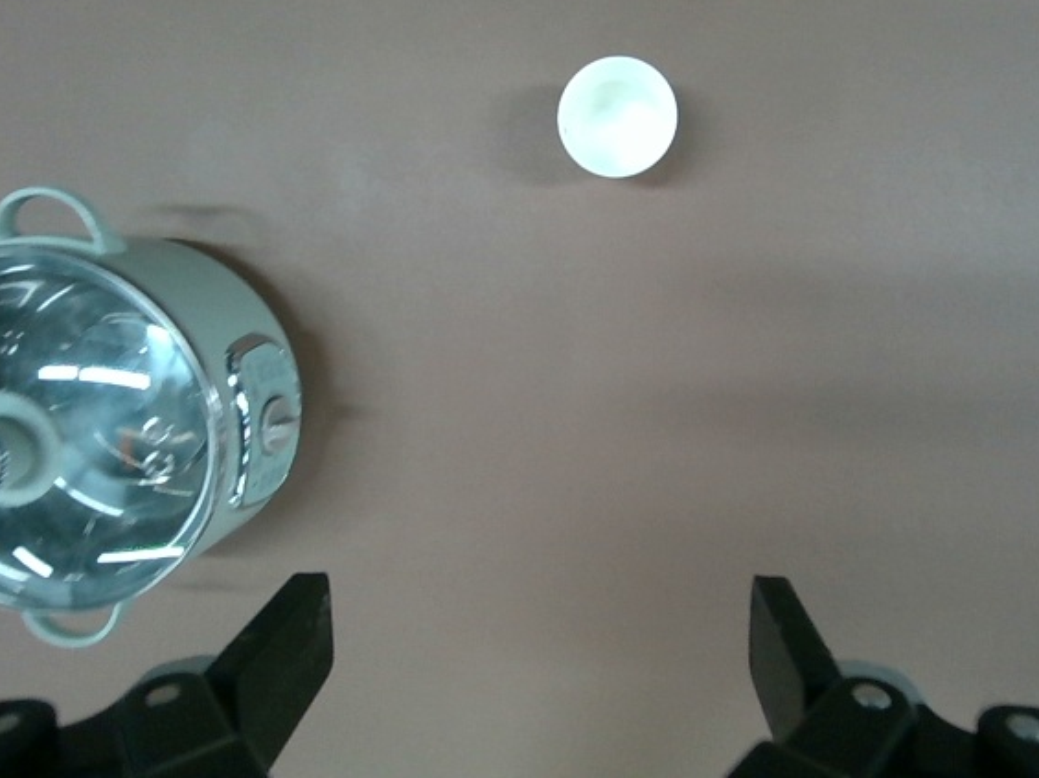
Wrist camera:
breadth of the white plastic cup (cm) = 7.9
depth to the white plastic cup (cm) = 50.9
